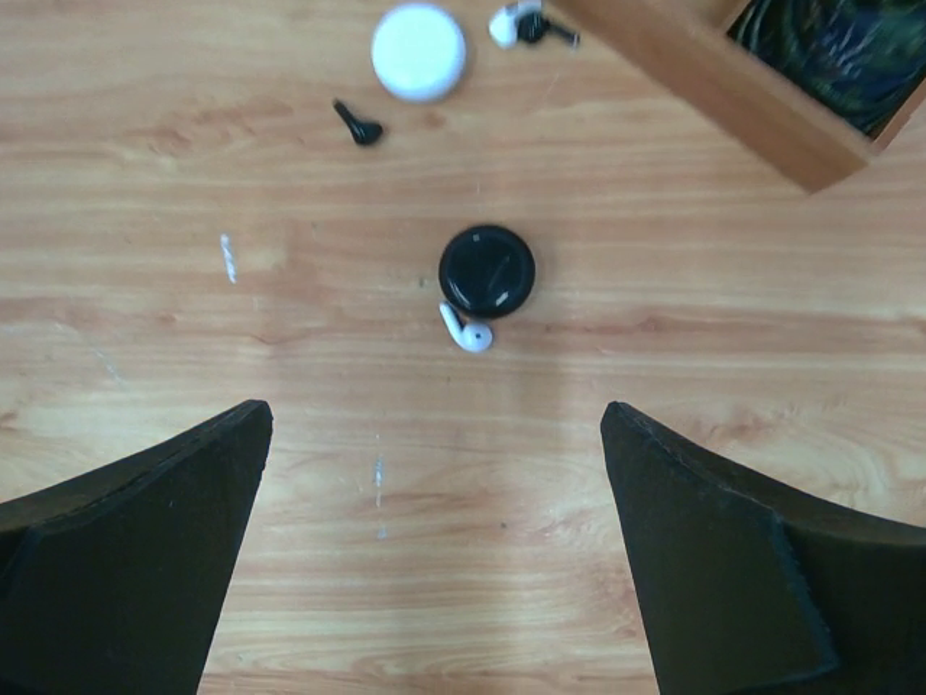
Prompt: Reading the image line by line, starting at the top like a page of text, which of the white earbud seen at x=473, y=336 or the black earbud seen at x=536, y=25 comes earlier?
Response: the black earbud

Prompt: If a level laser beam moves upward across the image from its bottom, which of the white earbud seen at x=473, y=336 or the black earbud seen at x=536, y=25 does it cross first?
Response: the white earbud

